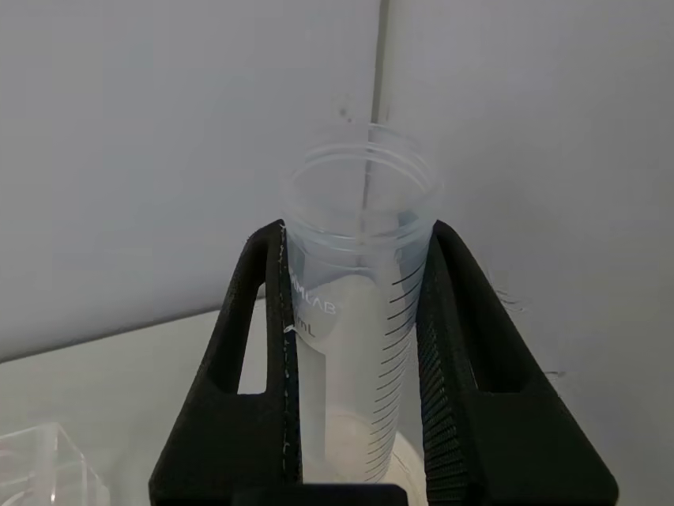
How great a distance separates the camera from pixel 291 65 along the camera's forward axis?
265mm

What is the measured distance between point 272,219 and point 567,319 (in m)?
0.191

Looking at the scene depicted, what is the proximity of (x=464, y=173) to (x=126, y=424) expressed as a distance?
0.226 meters

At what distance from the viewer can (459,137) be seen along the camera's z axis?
23.2cm

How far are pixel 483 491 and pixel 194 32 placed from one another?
0.737ft

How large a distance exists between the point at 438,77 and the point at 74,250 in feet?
0.717

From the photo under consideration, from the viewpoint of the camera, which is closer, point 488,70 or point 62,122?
point 488,70

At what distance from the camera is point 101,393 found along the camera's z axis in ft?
0.976

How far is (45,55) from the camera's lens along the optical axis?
218 millimetres

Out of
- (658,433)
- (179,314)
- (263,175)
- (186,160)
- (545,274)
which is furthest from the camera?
(179,314)

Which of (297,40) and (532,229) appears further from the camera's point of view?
(297,40)

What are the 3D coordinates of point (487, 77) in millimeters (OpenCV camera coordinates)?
(58, -68, 203)

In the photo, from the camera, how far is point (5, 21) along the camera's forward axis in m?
0.204

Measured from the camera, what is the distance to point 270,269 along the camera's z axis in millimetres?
147

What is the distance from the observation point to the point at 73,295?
310 millimetres

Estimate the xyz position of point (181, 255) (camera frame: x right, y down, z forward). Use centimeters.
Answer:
(-9.9, 0.2, 32.1)

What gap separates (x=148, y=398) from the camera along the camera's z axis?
11.67 inches
